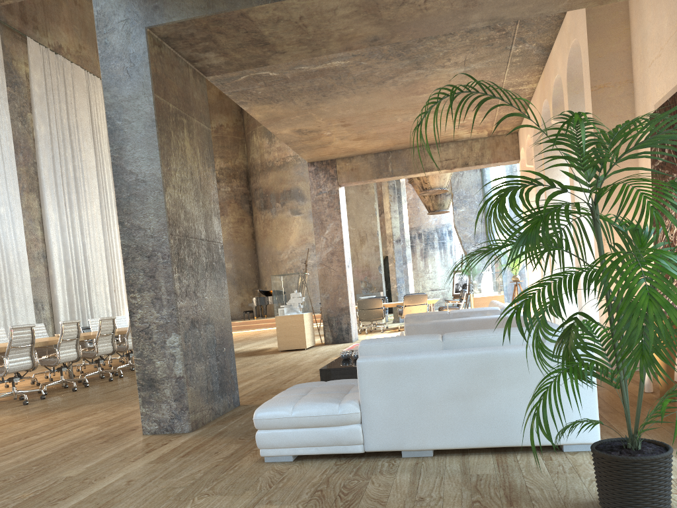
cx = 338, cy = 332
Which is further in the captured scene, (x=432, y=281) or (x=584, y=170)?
(x=432, y=281)

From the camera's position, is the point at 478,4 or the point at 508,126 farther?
the point at 508,126

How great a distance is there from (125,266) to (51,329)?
1252cm

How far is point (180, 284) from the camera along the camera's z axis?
484cm

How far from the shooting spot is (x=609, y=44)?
5.53 metres

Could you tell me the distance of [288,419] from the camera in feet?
11.8

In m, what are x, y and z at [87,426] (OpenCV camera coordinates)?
(-2.39, 0.89, 5.53)

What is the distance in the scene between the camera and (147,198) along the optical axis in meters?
4.72

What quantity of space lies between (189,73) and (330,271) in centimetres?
714

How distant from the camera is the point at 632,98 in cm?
553

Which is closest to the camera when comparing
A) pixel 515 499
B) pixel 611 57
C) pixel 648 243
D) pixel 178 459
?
pixel 648 243

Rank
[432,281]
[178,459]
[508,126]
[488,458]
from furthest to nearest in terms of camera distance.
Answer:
[432,281] > [508,126] > [178,459] > [488,458]

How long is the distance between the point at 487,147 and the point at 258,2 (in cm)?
798

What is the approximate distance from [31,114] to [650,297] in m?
17.6

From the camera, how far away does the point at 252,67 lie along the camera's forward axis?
5553mm

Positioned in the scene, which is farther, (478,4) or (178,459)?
(478,4)

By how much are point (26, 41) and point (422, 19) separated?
15.1 m

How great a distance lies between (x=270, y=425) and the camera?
3.63 metres

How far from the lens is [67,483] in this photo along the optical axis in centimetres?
363

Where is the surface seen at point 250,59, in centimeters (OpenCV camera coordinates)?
(-81, -253, 539)

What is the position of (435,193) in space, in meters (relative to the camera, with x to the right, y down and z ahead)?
(2.76, -3.96, 16.56)

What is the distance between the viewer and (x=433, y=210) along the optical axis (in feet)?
68.0

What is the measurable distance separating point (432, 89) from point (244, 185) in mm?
20729
